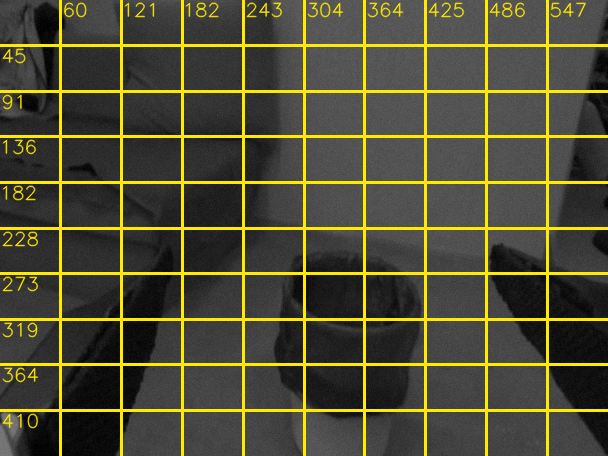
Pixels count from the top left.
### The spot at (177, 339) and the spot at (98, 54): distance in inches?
43.3

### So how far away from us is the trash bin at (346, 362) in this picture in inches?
24.7

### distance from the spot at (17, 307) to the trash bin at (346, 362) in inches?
36.6

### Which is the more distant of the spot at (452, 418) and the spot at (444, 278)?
spot at (444, 278)

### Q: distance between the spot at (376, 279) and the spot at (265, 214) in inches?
41.3

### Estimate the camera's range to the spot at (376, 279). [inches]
31.6

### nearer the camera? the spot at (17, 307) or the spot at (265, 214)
spot at (17, 307)

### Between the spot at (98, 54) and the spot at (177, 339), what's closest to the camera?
spot at (177, 339)

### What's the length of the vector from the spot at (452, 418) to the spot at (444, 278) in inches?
25.3

